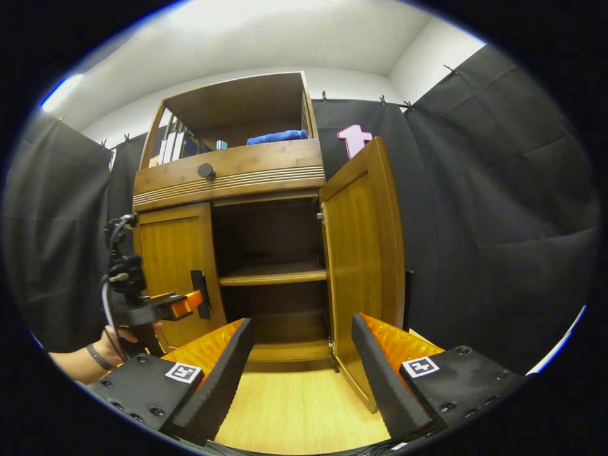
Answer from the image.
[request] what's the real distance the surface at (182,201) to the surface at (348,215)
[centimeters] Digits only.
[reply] 42.6
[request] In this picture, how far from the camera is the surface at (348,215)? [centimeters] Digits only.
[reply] 33.5
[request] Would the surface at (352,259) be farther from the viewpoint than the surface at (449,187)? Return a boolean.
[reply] false
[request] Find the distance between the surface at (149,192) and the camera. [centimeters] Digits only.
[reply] 45.8
